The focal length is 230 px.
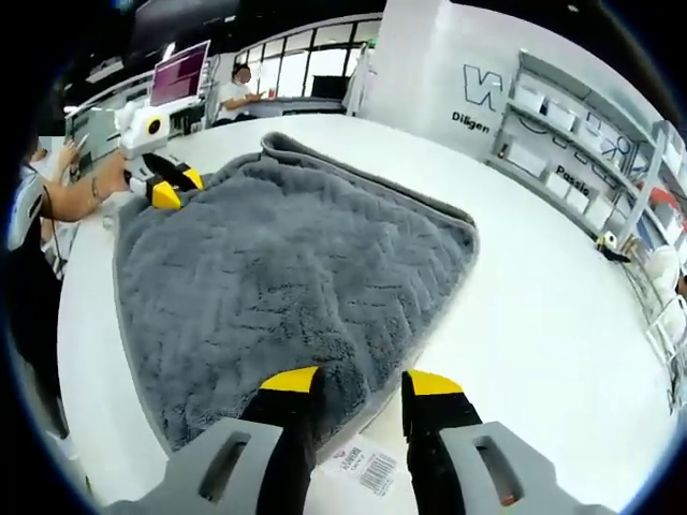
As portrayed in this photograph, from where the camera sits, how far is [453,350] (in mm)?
148

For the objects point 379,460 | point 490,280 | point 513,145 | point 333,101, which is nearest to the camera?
point 379,460

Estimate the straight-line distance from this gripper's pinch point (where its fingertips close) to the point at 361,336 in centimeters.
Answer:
1.7

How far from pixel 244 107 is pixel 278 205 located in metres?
2.73

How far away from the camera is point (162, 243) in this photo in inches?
6.57

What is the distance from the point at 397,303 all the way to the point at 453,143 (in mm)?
2647

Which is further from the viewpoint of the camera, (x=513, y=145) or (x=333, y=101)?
(x=333, y=101)

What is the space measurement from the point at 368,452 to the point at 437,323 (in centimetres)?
10.4

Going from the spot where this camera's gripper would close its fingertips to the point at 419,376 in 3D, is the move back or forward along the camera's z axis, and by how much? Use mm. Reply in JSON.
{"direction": "back", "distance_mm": 35}

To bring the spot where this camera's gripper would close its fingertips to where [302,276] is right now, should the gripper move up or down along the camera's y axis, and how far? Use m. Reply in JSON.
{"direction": "up", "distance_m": 0.048}

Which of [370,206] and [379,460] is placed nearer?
[379,460]

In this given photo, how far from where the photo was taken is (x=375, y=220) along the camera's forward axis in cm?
22.9

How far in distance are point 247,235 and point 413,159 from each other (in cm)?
46.9

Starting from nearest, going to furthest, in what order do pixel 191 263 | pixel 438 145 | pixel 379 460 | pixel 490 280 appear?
pixel 379 460 → pixel 191 263 → pixel 490 280 → pixel 438 145

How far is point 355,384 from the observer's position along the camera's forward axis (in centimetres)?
11.1

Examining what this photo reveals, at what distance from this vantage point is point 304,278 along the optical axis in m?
0.16

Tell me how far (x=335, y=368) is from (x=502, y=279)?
20.9 cm

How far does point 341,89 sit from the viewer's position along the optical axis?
281.0cm

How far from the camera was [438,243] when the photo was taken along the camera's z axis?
0.21 m

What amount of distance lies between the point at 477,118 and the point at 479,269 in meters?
2.54

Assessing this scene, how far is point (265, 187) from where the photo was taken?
0.816 feet

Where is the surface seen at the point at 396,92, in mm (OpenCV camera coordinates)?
(470, -2013, 2029)

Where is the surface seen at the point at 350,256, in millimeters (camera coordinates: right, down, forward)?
(-4, -8, 185)

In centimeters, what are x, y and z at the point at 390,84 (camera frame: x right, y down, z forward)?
(39.8, -212.9, 199.1)

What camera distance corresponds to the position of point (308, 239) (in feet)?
0.64

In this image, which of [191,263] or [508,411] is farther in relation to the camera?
[191,263]

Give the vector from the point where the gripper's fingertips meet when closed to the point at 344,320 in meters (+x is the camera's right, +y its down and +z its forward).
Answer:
(-0.019, -0.021, 0.015)
